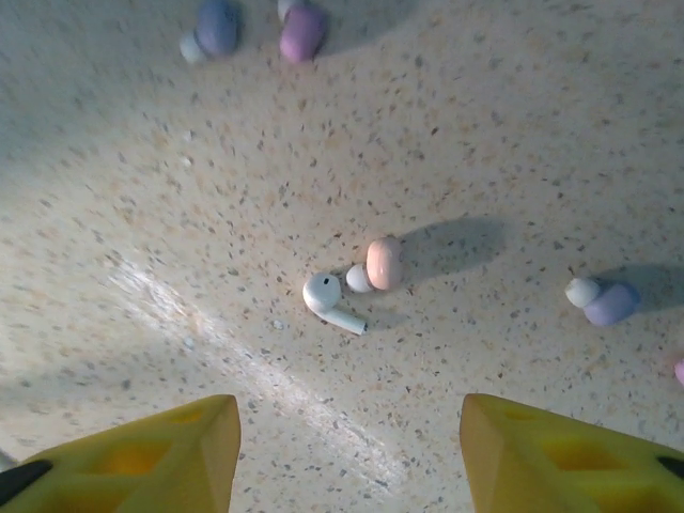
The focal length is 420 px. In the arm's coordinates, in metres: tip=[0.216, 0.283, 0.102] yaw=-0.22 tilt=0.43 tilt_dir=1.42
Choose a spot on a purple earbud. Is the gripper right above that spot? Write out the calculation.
Purple earbud: pixel (212, 40)
Where the gripper would land: (355, 336)
Offset right in the picture ≈ -0.056 m
Offset up in the picture ≈ 0.123 m
Picture right, in the arm's axes = (cos(yaw), sin(yaw)) = (cos(-0.22), sin(-0.22)) = (0.976, -0.218)
Picture up, in the arm's axes = (-sin(yaw), cos(yaw)) = (0.218, 0.976)
Move = offset right × picture right + offset up × picture up = -0.056 × (0.976, -0.218) + 0.123 × (0.218, 0.976) = (-0.028, 0.132) m
New position = tip + move = (0.216, 0.283) + (-0.028, 0.132) = (0.188, 0.415) m
Distance to move = √((-0.028)² + 0.132²) = 0.135 m
Lined up (within 0.02 m)? 0.135 ≥ 0.02, so no
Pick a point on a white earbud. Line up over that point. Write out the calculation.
White earbud: pixel (322, 289)
Where the gripper would land: (355, 336)
Offset right in the picture ≈ -0.014 m
Offset up in the picture ≈ 0.021 m
Picture right, in the arm's axes = (cos(yaw), sin(yaw)) = (cos(-0.22), sin(-0.22)) = (0.976, -0.218)
Picture up, in the arm's axes = (-sin(yaw), cos(yaw)) = (0.218, 0.976)
Move = offset right × picture right + offset up × picture up = -0.014 × (0.976, -0.218) + 0.021 × (0.218, 0.976) = (-0.009, 0.024) m
New position = tip + move = (0.216, 0.283) + (-0.009, 0.024) = (0.207, 0.307) m
Distance to move = √((-0.009)² + 0.024²) = 0.026 m
Lined up already (within 0.02 m)? 0.026 ≥ 0.02, so no
